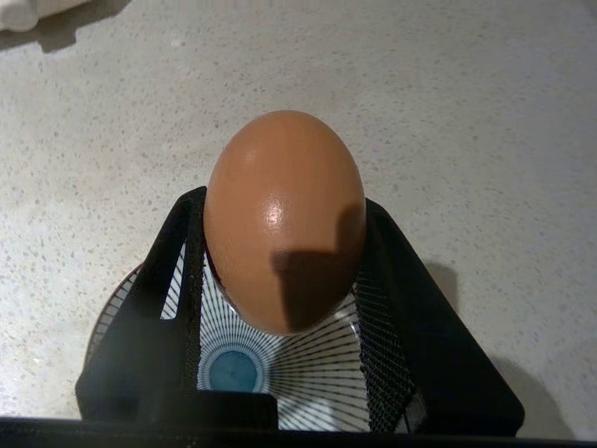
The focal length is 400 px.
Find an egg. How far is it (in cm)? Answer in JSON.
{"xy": [285, 210], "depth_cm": 8.7}
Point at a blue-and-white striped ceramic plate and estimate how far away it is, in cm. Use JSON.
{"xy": [301, 368], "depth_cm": 26.1}
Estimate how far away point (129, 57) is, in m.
0.340
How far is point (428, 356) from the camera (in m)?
0.069
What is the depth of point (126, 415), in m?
0.065
